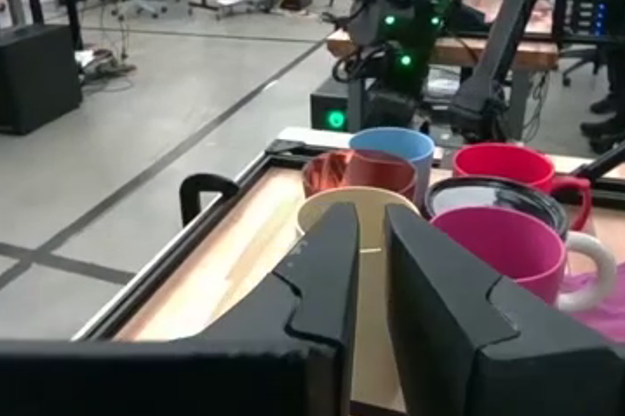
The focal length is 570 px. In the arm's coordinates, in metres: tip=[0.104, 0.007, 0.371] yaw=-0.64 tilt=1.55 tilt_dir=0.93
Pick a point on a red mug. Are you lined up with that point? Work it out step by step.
Red mug: at (502, 155)
Going straight down, the gripper lands: below the picture
Gap right in the picture ~ 0.143 m
Gap up in the picture ~ 0.373 m
Picture right, in the arm's axes = (cos(yaw), sin(yaw)) = (cos(-0.64), sin(-0.64)) = (0.802, -0.597)
Picture up, in the arm's axes = (-sin(yaw), cos(yaw)) = (0.597, 0.802)
Move = gap right * picture right + gap up * picture up = 0.143 * (0.802, -0.597) + 0.373 * (0.597, 0.802) = (0.337, 0.214) m
Goal = tip + move = (0.104, 0.007) + (0.337, 0.214) = (0.441, 0.221) m
Length of the move = sqrt(0.337**2 + 0.214**2) = 0.399 m
Lined up (within 0.02 m)? 0.399 >= 0.02, so no
